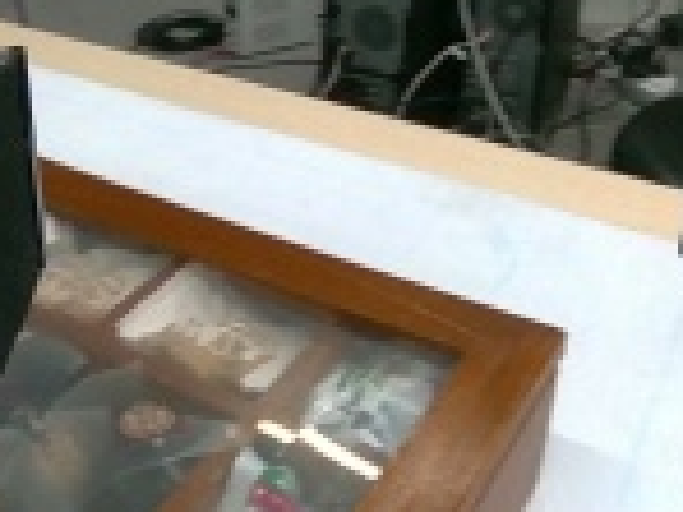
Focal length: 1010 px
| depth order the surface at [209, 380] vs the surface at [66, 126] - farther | The surface at [66, 126] |
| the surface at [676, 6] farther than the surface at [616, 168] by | 145.4 centimeters |
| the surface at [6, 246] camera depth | 10.4 centimeters |
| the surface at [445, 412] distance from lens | 28.1 centimeters |
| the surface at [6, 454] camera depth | 27.4 centimeters |
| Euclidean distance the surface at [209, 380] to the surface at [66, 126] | 27.7 centimeters |
